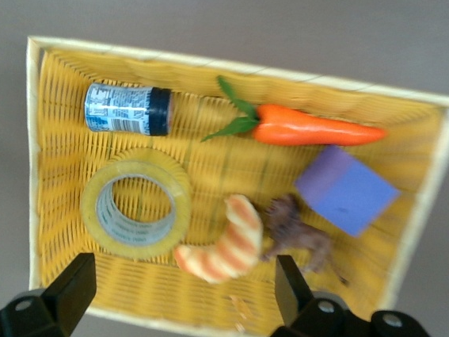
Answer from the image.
### Once the image is turned upside down by a half-turn rotation, is the orange carrot toy at [275, 124] on the right or left of the tape?
left

### Which way should I slide the crop box to centre the tape, right or left?
left

### If the yellow basket at [149, 293] were pushed to the left in the image, would it end up nearer the photo's centre?
no

